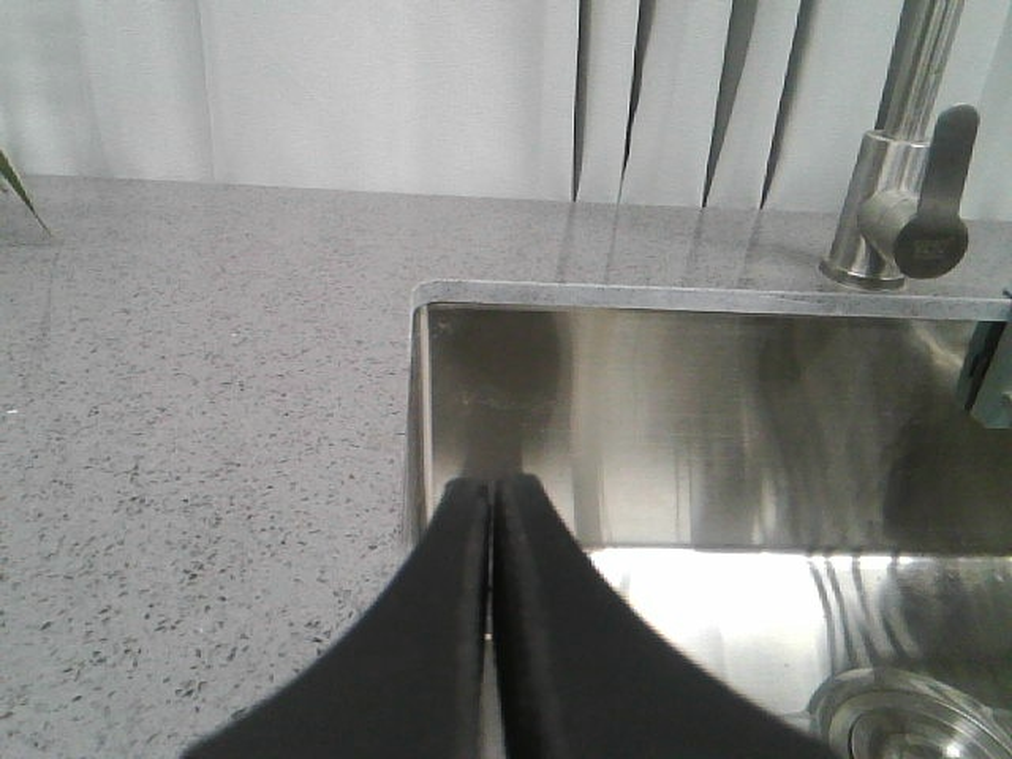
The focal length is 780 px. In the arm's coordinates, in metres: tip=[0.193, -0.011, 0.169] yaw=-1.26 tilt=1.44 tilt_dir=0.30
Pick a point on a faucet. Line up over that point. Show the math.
Faucet: at (902, 230)
Going straight down, the gripper lands: below the picture
Error right in the picture: about 0.243 m
Error up in the picture: about 0.320 m
Picture right, in the arm's axes = (cos(yaw), sin(yaw)) = (cos(-1.26), sin(-1.26)) = (0.306, -0.952)
Picture up, in the arm's axes = (-sin(yaw), cos(yaw)) = (0.952, 0.306)
Move = error right * picture right + error up * picture up = 0.243 * (0.306, -0.952) + 0.320 * (0.952, 0.306) = (0.379, -0.133) m
Target = tip + move = (0.193, -0.011) + (0.379, -0.133) = (0.572, -0.144) m
Distance to move = sqrt(0.379^2 + (-0.133)^2) = 0.402 m
Already lined up (within 0.02 m)? 0.402 >= 0.02, so no
